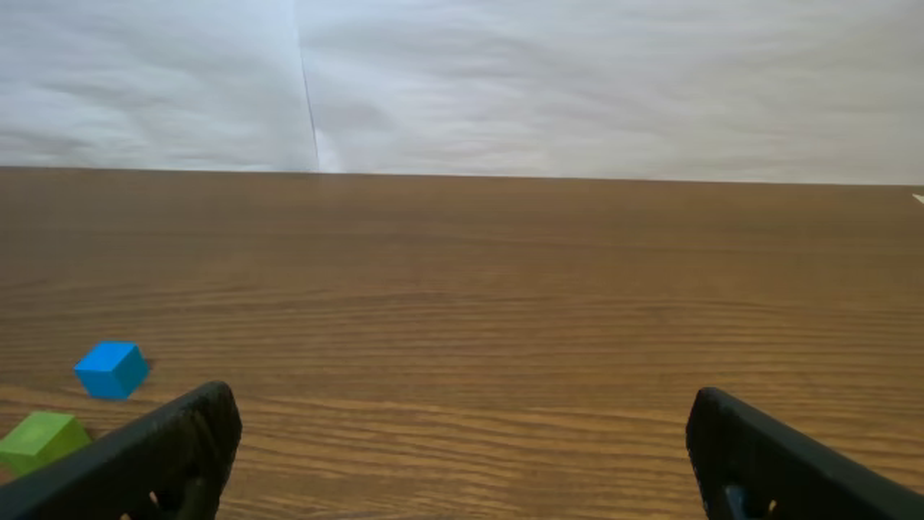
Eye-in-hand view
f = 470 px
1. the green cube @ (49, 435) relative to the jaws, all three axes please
Approximately 23.0 centimetres left, 13.3 centimetres down and 10.7 centimetres forward.
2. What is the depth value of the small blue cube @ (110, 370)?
30.5 centimetres, roughly.
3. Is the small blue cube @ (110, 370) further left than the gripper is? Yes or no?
yes
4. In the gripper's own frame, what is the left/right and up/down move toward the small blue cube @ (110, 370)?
The in-plane displacement from the gripper axis to the small blue cube @ (110, 370) amounts to 23.1 centimetres left and 13.1 centimetres down.
